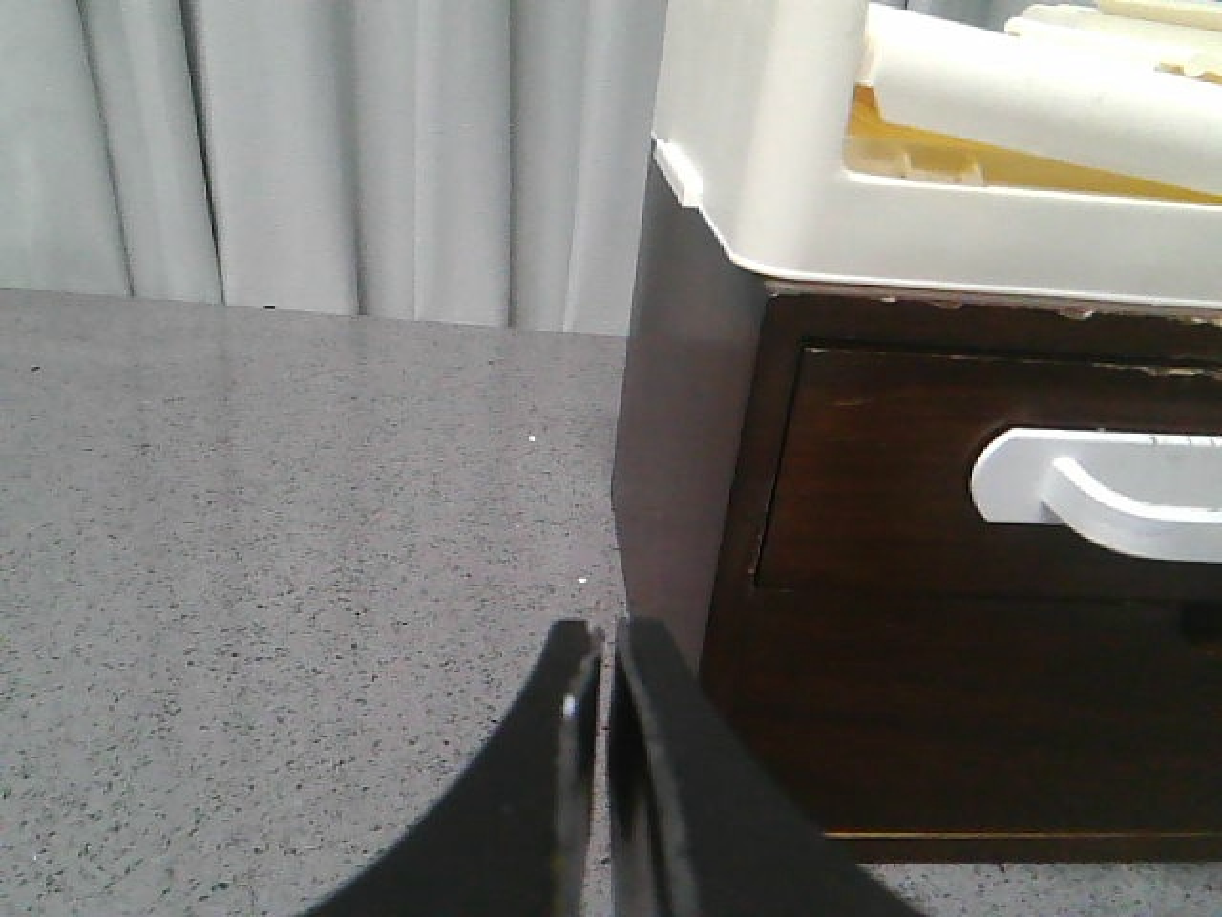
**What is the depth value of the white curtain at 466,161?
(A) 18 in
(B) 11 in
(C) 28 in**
(C) 28 in

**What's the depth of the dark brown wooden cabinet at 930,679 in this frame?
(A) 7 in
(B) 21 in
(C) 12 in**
(C) 12 in

